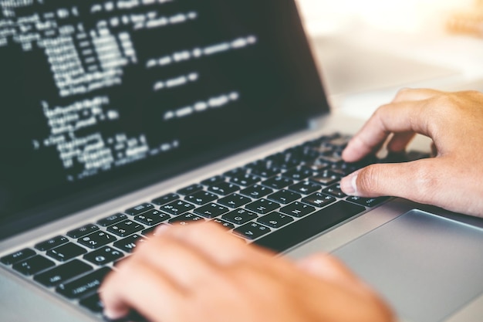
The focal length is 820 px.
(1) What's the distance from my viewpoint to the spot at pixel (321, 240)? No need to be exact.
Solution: 20 inches
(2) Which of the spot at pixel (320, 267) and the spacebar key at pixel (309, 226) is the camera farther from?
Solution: The spacebar key at pixel (309, 226)
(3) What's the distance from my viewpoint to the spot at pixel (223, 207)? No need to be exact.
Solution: 22 inches
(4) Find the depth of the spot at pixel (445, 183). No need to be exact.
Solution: 21 inches
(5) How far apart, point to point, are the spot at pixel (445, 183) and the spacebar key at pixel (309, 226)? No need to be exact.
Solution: 4 inches
